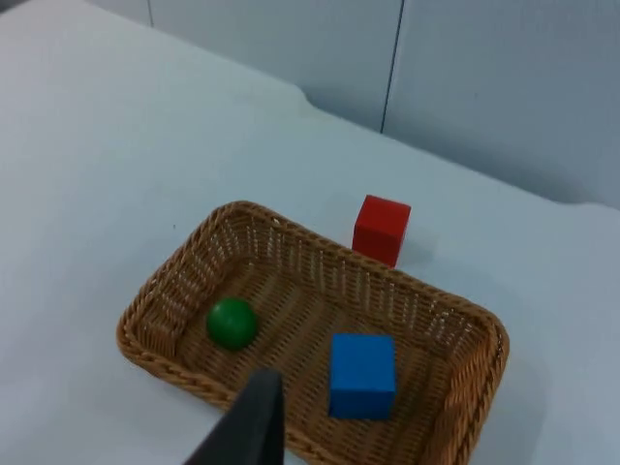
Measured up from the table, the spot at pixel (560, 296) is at 0.0 centimetres.
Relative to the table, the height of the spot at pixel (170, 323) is 1.8 centimetres.
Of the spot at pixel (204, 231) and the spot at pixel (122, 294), the spot at pixel (204, 231) is higher.
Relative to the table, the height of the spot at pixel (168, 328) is 1.7 centimetres.
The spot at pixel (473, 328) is 5.3 centimetres above the table.
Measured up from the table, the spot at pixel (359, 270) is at 5.3 centimetres.
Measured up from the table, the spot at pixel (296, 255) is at 3.6 centimetres.
